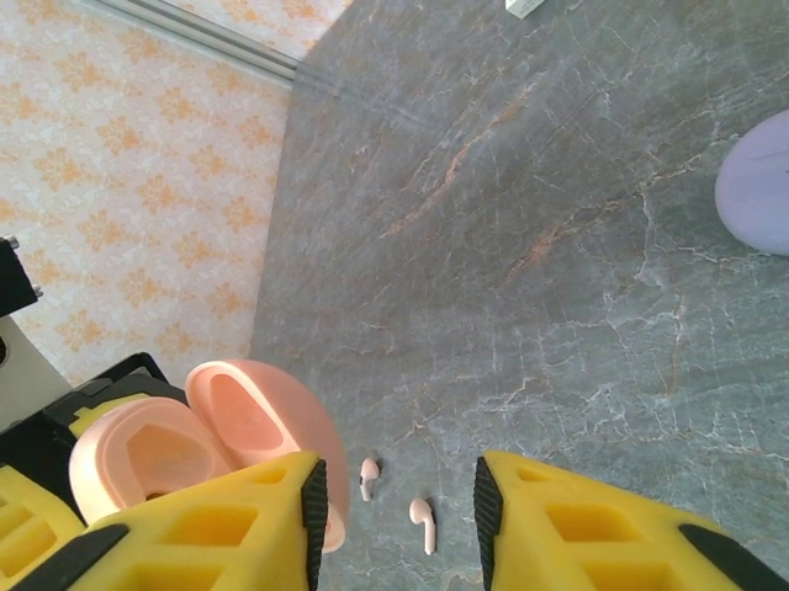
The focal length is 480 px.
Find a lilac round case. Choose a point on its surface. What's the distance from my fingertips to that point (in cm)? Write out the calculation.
Where the fingertips would meet: at (401, 472), depth ~ 9.3 cm
Lilac round case: at (758, 185), depth ~ 16.0 cm
Ahead = object depth - fingertip depth = 16.0 - 9.3 = 6.7 cm
Right of the fingertips ~ 12.0 cm
Down from the fingertips ~ -7.1 cm
Distance = sqrt(ahead**2 + right**2 + down**2) = sqrt(6.7**2 + 12.0**2 + (-7.1)**2) = 15.5 cm
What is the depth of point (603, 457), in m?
0.213
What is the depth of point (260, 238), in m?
0.803
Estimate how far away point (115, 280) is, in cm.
69.1
